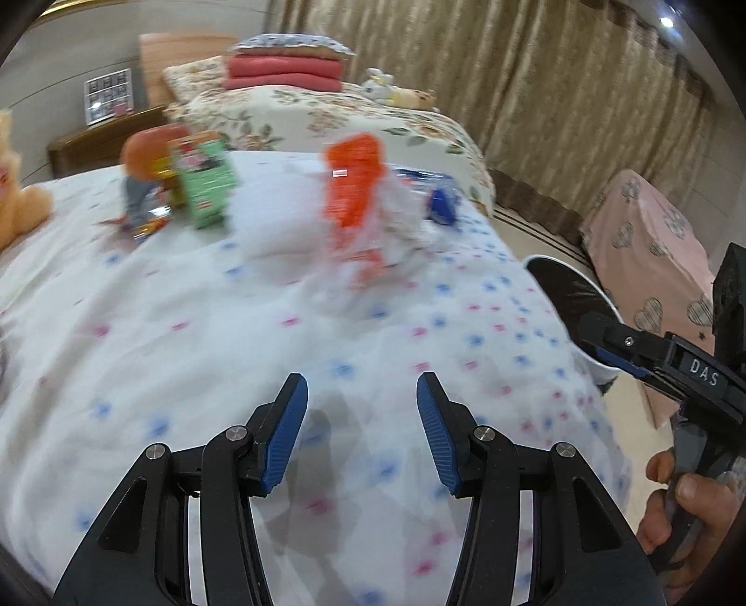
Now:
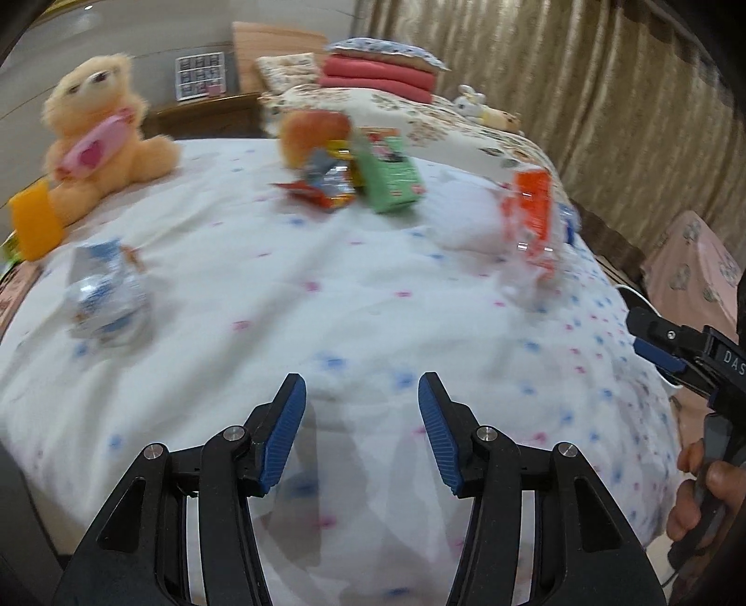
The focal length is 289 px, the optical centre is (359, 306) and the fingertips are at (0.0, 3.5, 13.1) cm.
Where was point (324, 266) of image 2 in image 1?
[118, 306]
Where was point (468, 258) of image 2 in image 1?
[276, 265]
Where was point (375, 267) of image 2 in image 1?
[162, 298]
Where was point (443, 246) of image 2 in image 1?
[249, 255]
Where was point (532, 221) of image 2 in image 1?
[334, 205]
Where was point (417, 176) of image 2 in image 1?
[235, 179]
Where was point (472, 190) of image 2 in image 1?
[286, 183]
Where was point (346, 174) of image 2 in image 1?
[160, 195]
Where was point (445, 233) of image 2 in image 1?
[247, 240]
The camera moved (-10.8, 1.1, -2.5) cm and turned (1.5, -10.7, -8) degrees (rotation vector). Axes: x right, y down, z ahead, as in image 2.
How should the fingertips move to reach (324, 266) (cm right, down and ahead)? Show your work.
Match in image 1: (118, 306)
Lens distortion: too large to triangulate
Estimated depth ~ 19.6 cm
Right of the camera = (x - centre x) * depth / focal length = (324 - 359) * 19.6 / 289 = -2.4 cm
Down from the camera = (y - centre y) * depth / focal length = (266 - 306) * 19.6 / 289 = -2.7 cm
Offset = (right, down, depth) - fingertips = (-2.4, -2.7, 19.6) - (0.0, 3.5, 13.1) = (-2.4, -6.2, 6.5) cm
Would closing now pinch that exact spot? no
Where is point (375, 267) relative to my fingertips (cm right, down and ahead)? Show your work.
Match in image 1: (162, 298)
Lens distortion: too large to triangulate
Estimated depth ~ 20.3 cm
Right of the camera = (x - centre x) * depth / focal length = (375 - 359) * 20.3 / 289 = 1.1 cm
Down from the camera = (y - centre y) * depth / focal length = (267 - 306) * 20.3 / 289 = -2.7 cm
Offset = (right, down, depth) - fingertips = (1.1, -2.7, 20.3) - (0.0, 3.5, 13.1) = (1.1, -6.2, 7.2) cm
Would closing now pinch that exact spot? no
